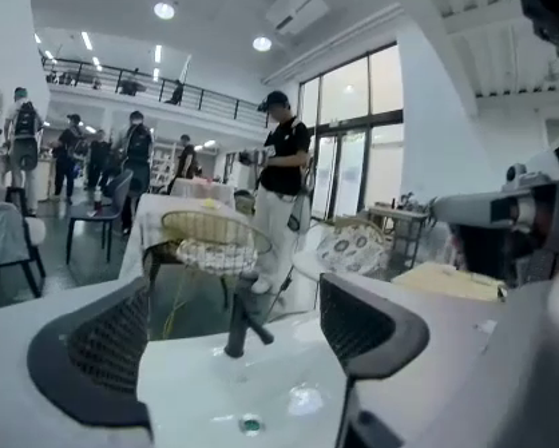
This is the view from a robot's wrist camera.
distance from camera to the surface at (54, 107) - 2.3m
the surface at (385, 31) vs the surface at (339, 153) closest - the surface at (385, 31)
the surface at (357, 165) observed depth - 4.7m
